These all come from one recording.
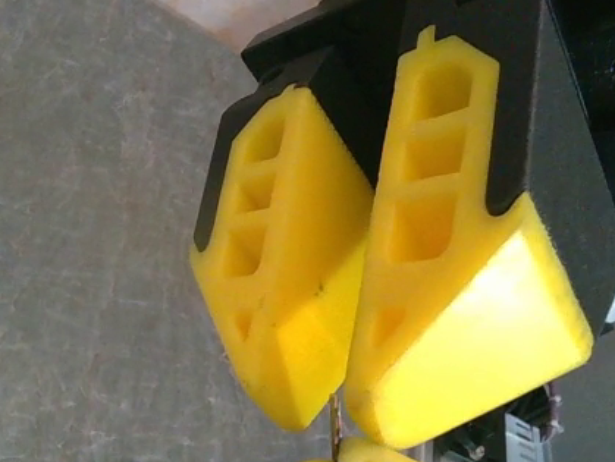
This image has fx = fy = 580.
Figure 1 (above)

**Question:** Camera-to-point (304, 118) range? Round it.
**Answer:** approximately 11 cm

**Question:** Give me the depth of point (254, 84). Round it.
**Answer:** approximately 66 cm

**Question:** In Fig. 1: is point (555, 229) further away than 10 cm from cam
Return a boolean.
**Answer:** false

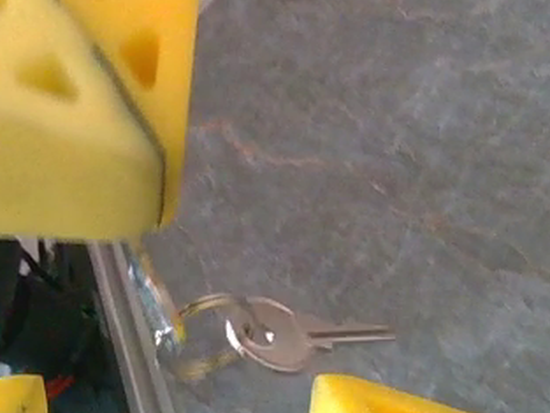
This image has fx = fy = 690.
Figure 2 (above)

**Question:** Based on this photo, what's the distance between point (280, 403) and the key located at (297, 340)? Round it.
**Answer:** approximately 4 cm

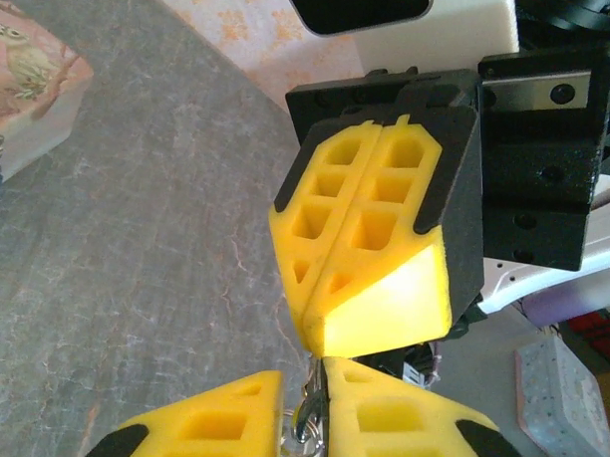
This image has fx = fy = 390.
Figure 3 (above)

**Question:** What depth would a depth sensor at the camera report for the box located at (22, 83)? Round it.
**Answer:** approximately 29 cm

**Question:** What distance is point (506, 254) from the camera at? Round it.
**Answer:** approximately 14 cm

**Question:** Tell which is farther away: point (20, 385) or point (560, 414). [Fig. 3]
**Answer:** point (560, 414)

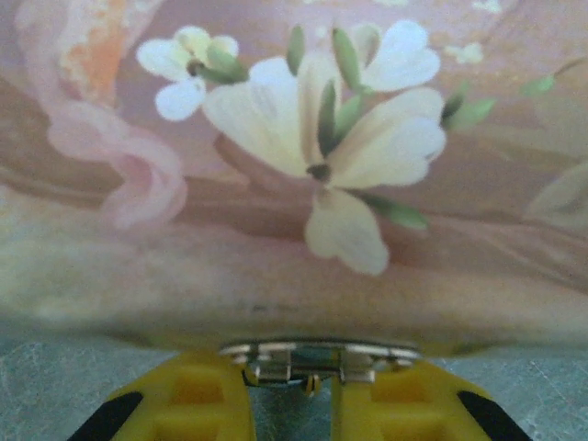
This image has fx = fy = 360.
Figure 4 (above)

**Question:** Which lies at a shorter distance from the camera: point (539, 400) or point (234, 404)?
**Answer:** point (234, 404)

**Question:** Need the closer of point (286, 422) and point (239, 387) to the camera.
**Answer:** point (239, 387)

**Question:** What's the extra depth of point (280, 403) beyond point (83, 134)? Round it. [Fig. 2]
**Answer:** approximately 32 cm

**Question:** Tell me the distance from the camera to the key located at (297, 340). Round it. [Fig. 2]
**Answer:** approximately 40 cm

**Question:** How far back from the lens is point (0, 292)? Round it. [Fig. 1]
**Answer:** approximately 37 cm

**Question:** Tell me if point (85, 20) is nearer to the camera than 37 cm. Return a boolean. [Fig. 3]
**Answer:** false

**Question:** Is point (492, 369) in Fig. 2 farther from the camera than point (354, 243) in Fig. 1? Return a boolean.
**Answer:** true

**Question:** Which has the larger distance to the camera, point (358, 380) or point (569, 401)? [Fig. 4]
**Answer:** point (569, 401)

